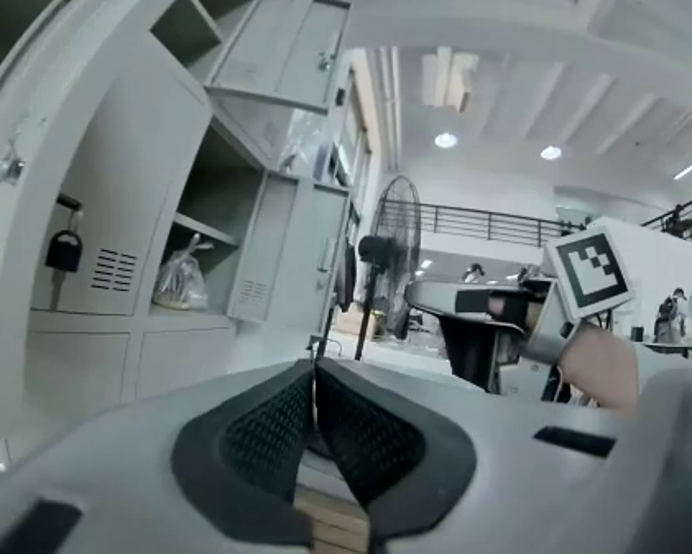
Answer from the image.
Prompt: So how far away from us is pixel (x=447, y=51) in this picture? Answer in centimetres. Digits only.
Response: 326.0

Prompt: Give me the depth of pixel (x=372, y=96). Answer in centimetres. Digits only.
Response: 404.0

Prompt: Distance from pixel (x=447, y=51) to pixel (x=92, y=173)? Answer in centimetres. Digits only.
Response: 535.8

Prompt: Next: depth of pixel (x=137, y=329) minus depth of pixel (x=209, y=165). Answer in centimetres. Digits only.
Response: -29.5

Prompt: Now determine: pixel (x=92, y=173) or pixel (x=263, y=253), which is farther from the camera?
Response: pixel (x=263, y=253)

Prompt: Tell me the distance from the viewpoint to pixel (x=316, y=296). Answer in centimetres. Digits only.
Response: 66.0

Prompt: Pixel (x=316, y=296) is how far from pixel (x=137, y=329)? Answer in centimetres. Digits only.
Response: 42.5

